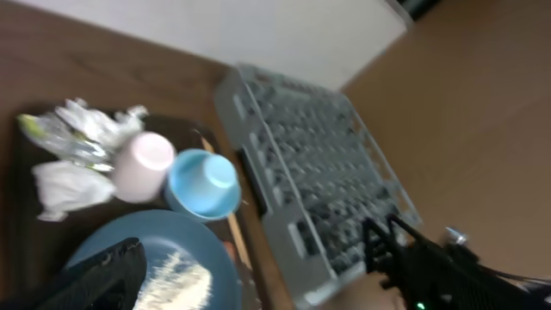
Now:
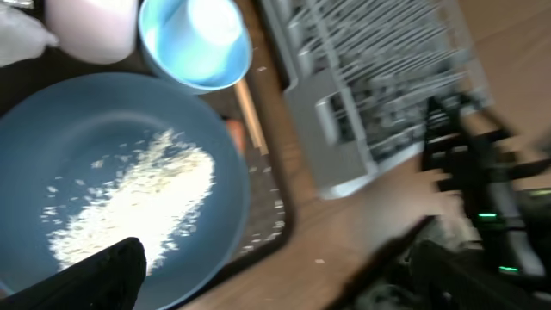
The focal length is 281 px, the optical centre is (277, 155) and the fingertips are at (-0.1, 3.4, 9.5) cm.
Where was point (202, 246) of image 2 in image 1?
out of view
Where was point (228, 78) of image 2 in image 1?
[225, 210]
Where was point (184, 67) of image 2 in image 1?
[195, 203]
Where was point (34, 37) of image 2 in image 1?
[104, 189]
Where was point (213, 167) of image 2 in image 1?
[209, 280]
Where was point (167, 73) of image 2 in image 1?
[184, 208]
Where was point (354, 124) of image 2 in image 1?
[317, 240]
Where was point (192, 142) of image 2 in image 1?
[195, 260]
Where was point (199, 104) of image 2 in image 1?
[204, 229]
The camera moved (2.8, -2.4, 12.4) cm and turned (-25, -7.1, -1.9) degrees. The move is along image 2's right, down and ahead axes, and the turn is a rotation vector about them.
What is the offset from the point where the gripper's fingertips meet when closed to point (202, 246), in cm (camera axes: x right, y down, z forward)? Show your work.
In image 1: out of view, so can't triangulate
Depth ≈ 28.2 cm
Right of the camera = (x − centre x) × depth / focal length = (202 − 277) × 28.2 / 281 = -7.5 cm
Down from the camera = (y − centre y) × depth / focal length = (246 − 155) × 28.2 / 281 = 9.1 cm
Offset = (right, down, depth) − fingertips = (-7.5, 9.1, 28.2) − (-0.1, 3.4, 9.5) = (-7.4, 5.7, 18.7) cm
Would closing now pinch that exact spot? no
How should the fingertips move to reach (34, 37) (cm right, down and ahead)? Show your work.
In image 1: (104, 189)
Lens distortion: small
Corrected for the turn = (104, 189) rotated by (25, 7.1, 1.9) degrees = (143, 60)
Parallax in x = 143 − 34 = 109 px
Pixels from centre = 143 − 277 = -134 px
Depth = (focal length × move right − pixels from centre × move ahead) / parallax = (281 × 2.8 − (-134) × 12.4) / 109 = (786.8 − (-1661.6)) / 109 = 2448.4 / 109 = 22.5 cm
Right of the camera ≈ -19.8 cm
Down from the camera ≈ -9.6 cm
Offset = (right, down, depth) − fingertips = (-19.8, -9.6, 22.5) − (-0.1, 3.4, 9.5) = (-19.7, -13.0, 13.0) cm
Would closing now pinch that exact spot? no
